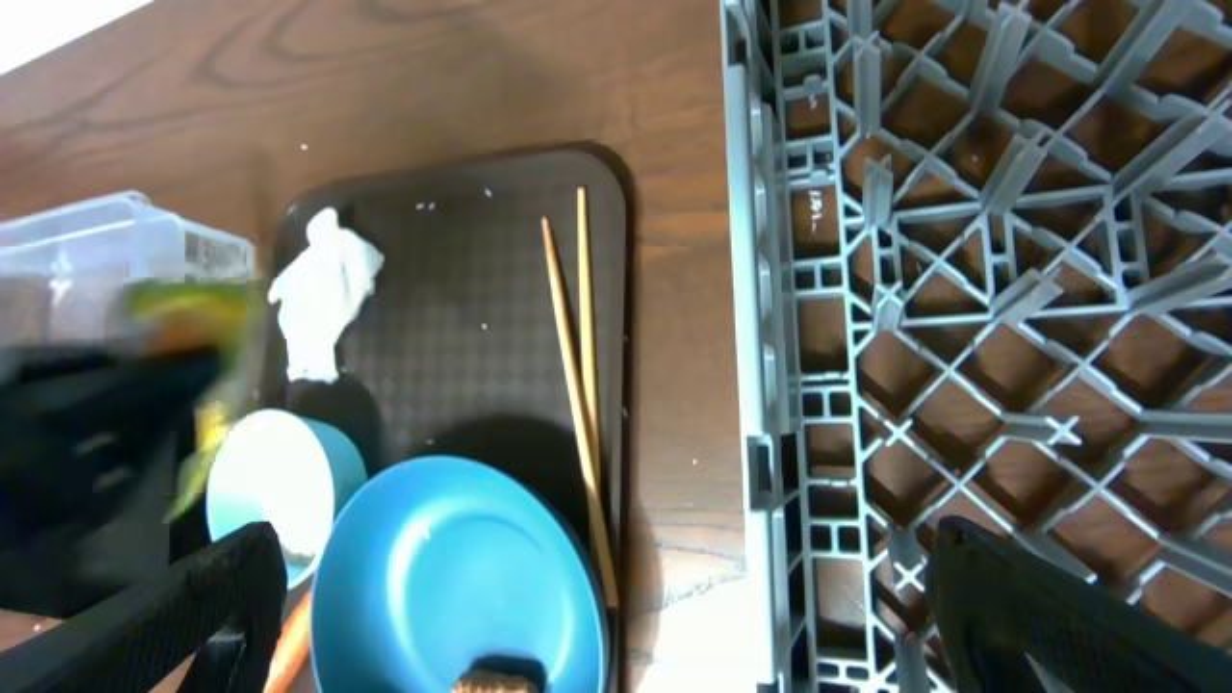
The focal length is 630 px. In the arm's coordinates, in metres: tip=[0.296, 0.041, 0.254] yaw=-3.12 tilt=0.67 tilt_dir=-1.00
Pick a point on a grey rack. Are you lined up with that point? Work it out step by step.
Grey rack: pixel (822, 522)
Spot straight below the gripper: (781, 480)
Error right in the image ≈ 0.012 m
Error up in the image ≈ -0.025 m
Image right, in the arm's axes = (cos(yaw), sin(yaw)) = (cos(-3.12), sin(-3.12)) = (-1.000, -0.022)
Image up, in the arm's axes = (-sin(yaw), cos(yaw)) = (0.022, -1.000)
Move = error right · image right + error up · image up = 0.012 · (-1.000, -0.022) + (-0.025) · (0.022, -1.000) = (-0.013, 0.025) m
Goal = tip + move = (0.296, 0.041) + (-0.013, 0.025) = (0.283, 0.066) m
Distance to move = √((-0.013)² + 0.025²) = 0.028 m
Lined up (within 0.02 m)? 0.028 ≥ 0.02, so no
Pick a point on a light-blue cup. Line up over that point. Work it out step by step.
Light-blue cup: pixel (289, 474)
Spot straight below the gripper: (781, 480)
Error right in the image ≈ -0.360 m
Error up in the image ≈ -0.015 m
Image right, in the arm's axes = (cos(yaw), sin(yaw)) = (cos(-3.12), sin(-3.12)) = (-1.000, -0.022)
Image up, in the arm's axes = (-sin(yaw), cos(yaw)) = (0.022, -1.000)
Move = error right · image right + error up · image up = -0.360 · (-1.000, -0.022) + (-0.015) · (0.022, -1.000) = (0.360, 0.023) m
Goal = tip + move = (0.296, 0.041) + (0.360, 0.023) = (0.656, 0.064) m
Distance to move = √(0.360² + 0.023²) = 0.361 m
Lined up to begin with (within 0.02 m)? 0.361 ≥ 0.02, so no
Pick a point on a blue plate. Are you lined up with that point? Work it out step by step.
Blue plate: pixel (455, 580)
Spot straight below the gripper: (781, 480)
Error right in the image ≈ -0.219 m
Error up in the image ≈ -0.078 m
Image right, in the arm's axes = (cos(yaw), sin(yaw)) = (cos(-3.12), sin(-3.12)) = (-1.000, -0.022)
Image up, in the arm's axes = (-sin(yaw), cos(yaw)) = (0.022, -1.000)
Move = error right · image right + error up · image up = -0.219 · (-1.000, -0.022) + (-0.078) · (0.022, -1.000) = (0.217, 0.083) m
Goal = tip + move = (0.296, 0.041) + (0.217, 0.083) = (0.513, 0.124) m
Distance to move = √(0.217² + 0.083²) = 0.232 m
Lined up (within 0.02 m)? 0.232 ≥ 0.02, so no
